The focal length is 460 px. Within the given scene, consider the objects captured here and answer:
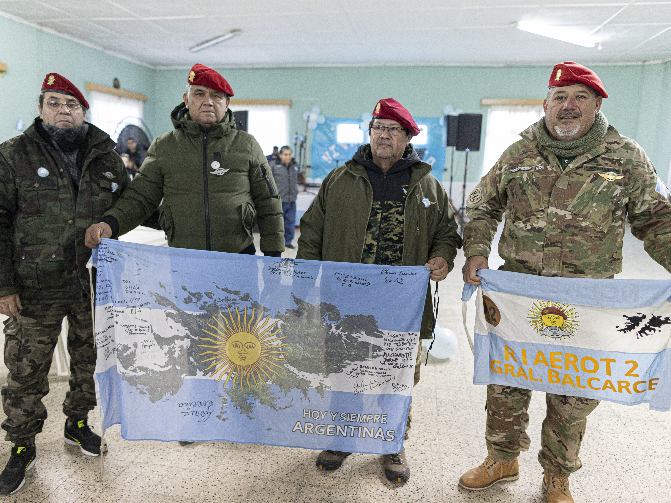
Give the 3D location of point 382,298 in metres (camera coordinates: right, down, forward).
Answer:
(0.17, 0.17, 1.66)

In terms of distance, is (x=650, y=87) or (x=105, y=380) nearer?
(x=105, y=380)

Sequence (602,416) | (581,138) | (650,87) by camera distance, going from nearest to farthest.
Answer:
(581,138), (602,416), (650,87)

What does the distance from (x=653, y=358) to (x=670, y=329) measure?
4.5 inches

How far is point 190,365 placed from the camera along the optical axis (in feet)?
5.63

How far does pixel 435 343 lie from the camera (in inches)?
115

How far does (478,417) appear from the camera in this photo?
2331mm

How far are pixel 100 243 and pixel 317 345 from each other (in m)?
0.90

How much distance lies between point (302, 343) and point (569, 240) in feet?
3.32

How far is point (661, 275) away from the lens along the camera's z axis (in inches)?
219

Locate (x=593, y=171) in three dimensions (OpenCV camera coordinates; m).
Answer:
(0.87, -0.27, 1.58)

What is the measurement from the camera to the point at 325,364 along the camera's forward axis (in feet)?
5.55

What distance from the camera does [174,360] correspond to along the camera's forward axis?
1715mm

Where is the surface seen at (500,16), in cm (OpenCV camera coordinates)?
(222, -318, 623)

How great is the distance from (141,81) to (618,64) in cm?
978

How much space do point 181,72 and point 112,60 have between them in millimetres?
1705

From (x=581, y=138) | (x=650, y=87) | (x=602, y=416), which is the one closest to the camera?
(x=581, y=138)

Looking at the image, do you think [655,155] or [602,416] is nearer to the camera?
[602,416]

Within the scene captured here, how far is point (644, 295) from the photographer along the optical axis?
1.53 m

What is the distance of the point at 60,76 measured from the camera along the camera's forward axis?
1.69m

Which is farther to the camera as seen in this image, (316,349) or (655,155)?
(655,155)

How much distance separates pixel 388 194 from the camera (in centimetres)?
176

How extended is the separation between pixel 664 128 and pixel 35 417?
35.1ft
